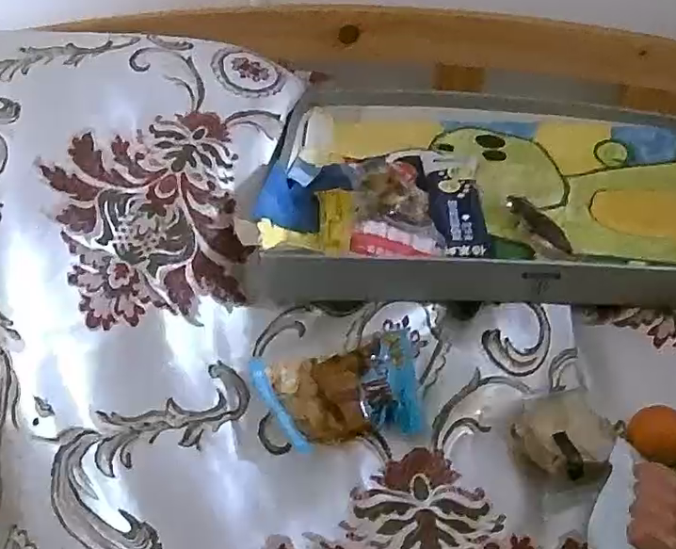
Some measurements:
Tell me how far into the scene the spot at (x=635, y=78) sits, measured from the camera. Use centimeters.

approximately 63.9 centimeters

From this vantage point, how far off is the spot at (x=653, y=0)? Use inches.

approximately 26.2 inches

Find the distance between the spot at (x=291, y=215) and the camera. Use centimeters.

approximately 48.3 centimeters

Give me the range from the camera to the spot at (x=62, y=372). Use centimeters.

approximately 33.7 centimeters

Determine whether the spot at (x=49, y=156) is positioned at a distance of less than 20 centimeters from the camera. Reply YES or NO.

NO

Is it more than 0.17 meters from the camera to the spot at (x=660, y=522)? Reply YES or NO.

YES

